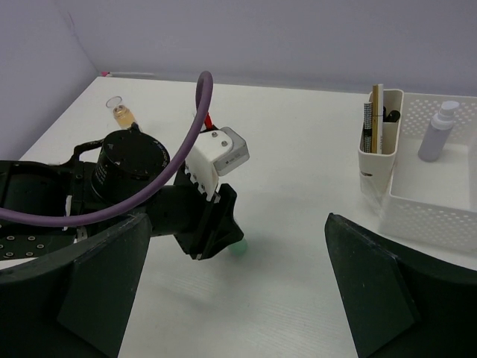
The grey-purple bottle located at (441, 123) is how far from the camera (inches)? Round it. 17
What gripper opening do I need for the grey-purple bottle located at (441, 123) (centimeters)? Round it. 3
